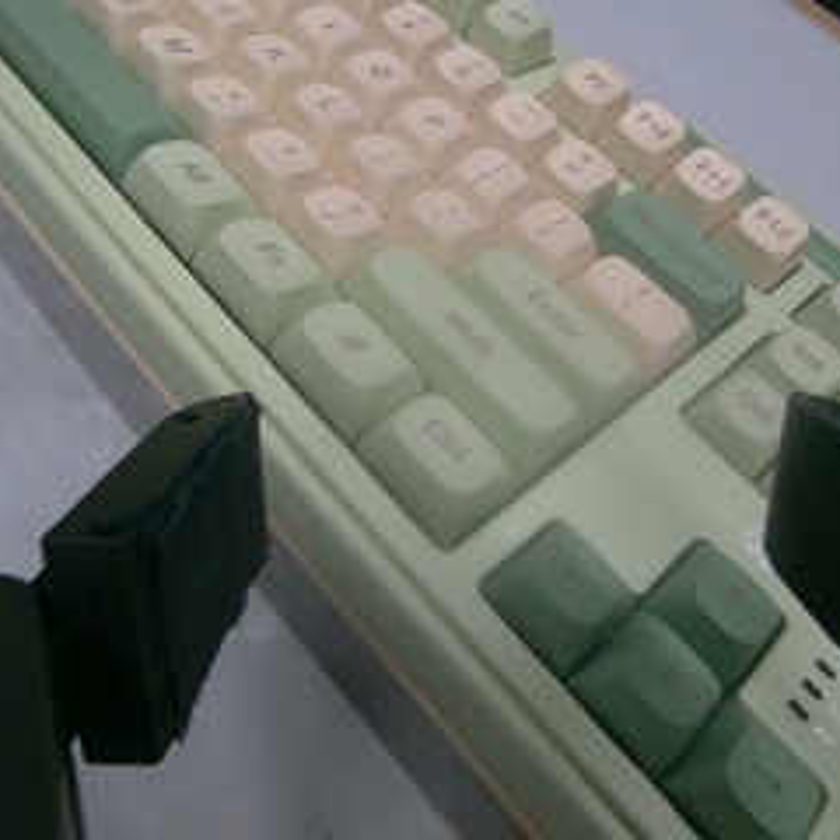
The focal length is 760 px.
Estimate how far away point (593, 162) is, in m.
0.172
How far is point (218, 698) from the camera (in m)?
0.119
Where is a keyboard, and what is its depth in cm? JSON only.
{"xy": [390, 222], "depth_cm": 15.4}
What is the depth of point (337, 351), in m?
0.127
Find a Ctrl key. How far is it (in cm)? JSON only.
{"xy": [439, 467], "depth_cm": 12.1}
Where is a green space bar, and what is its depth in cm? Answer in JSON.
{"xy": [54, 50], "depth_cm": 15.0}
